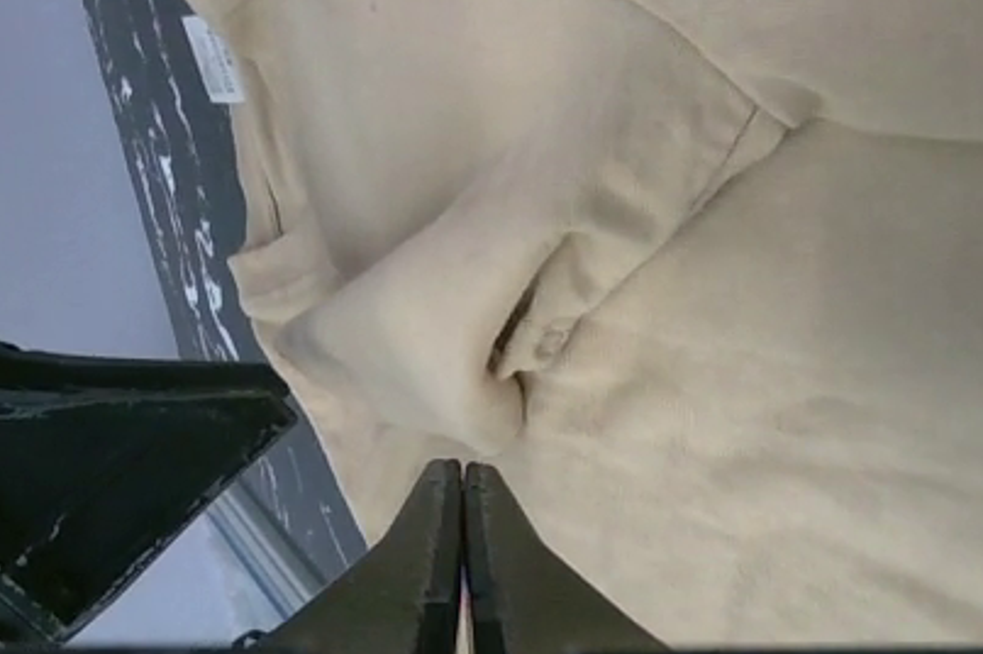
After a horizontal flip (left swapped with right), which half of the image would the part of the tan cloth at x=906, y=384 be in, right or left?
left

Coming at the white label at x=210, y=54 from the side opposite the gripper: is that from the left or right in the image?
left

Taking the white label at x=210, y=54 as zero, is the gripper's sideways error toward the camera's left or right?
right

